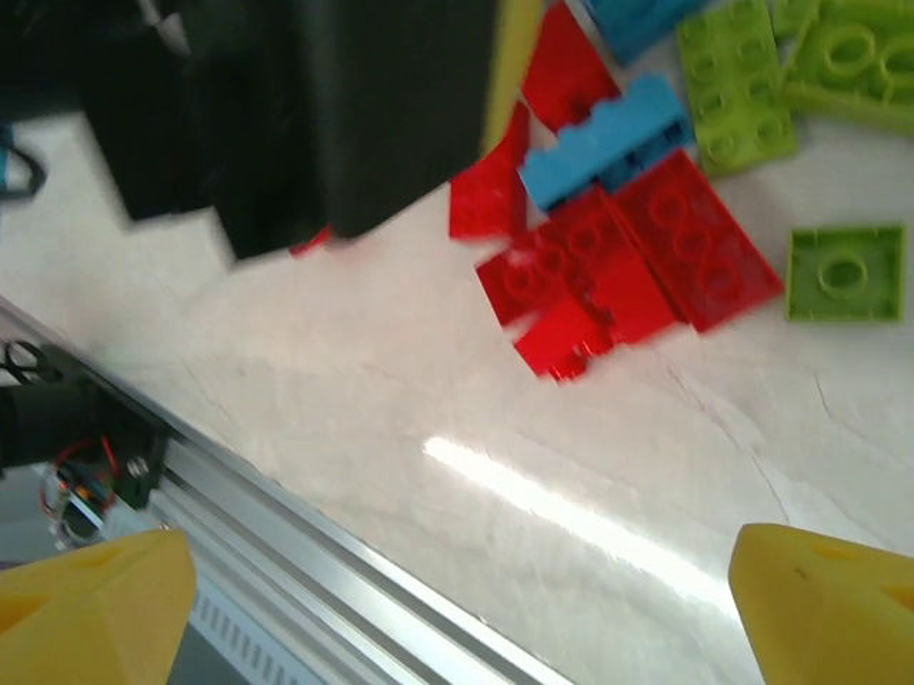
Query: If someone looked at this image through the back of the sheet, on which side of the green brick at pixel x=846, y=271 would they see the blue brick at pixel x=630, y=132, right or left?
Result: right
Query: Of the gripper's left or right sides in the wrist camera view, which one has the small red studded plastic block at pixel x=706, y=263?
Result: right
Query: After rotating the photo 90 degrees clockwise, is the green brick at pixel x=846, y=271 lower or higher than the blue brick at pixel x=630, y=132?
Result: lower
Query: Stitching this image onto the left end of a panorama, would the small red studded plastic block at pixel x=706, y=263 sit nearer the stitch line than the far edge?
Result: yes
